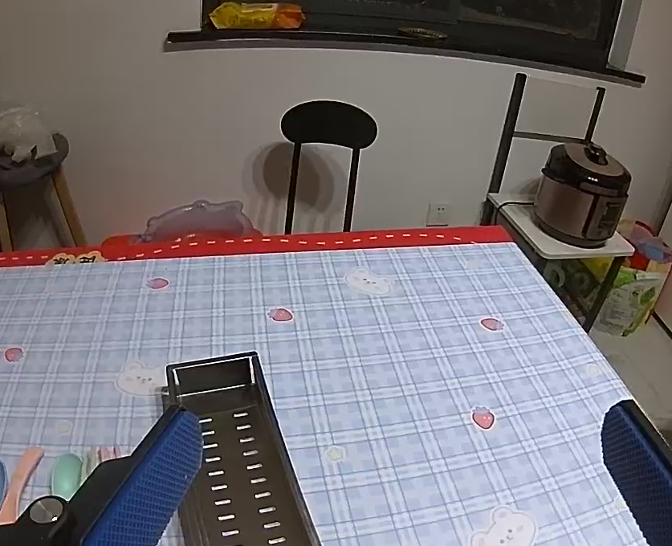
### The spot at <70, 13> or the spot at <122, 477>, farther from camera?
the spot at <70, 13>

### The spot at <611, 303> or the spot at <488, 43>, farther from camera?
the spot at <611, 303>

### The spot at <570, 450> or the spot at <585, 11>, farther from camera?
the spot at <585, 11>

### Could you check if the spot at <161, 178> is closer to the camera than 0.6 metres? (Y/N)
N

